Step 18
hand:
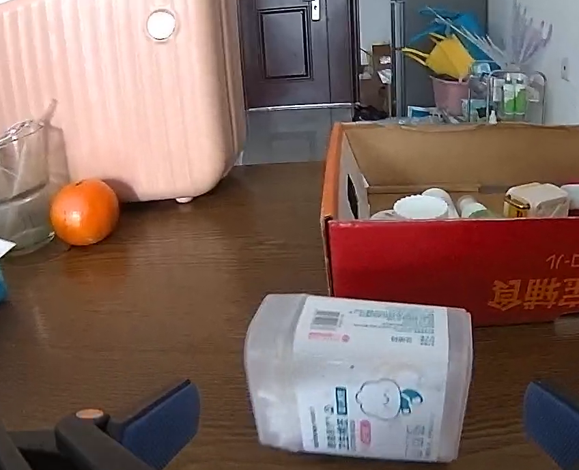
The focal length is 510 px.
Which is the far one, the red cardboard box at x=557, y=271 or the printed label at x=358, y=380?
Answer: the red cardboard box
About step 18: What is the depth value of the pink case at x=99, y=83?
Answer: 44.3 cm
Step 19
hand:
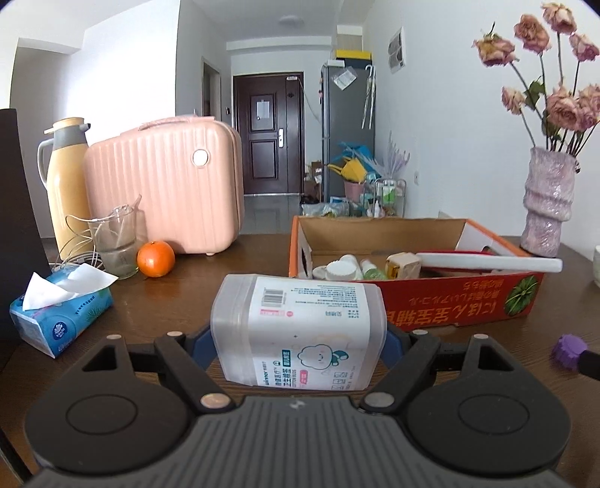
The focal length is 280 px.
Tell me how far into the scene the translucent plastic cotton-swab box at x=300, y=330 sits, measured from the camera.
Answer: 11.4 cm
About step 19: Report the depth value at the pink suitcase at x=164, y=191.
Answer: 42.9 cm
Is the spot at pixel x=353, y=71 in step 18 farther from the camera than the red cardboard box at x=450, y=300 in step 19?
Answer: yep
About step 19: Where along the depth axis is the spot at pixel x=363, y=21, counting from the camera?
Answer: 258.0 cm
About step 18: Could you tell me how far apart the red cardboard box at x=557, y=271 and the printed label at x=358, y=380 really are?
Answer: 14.7 cm
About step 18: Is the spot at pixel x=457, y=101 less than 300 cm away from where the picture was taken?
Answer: yep
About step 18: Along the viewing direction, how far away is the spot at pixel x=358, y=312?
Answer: 18.9 cm
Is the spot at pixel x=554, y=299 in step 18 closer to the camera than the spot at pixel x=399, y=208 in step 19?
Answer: yep
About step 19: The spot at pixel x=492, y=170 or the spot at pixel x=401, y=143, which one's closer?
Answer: the spot at pixel x=492, y=170
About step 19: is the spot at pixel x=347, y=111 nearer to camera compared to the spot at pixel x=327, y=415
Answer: nope
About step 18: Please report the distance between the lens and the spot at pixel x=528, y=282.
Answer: 25.5 cm
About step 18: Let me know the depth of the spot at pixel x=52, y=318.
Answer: 33.2 cm
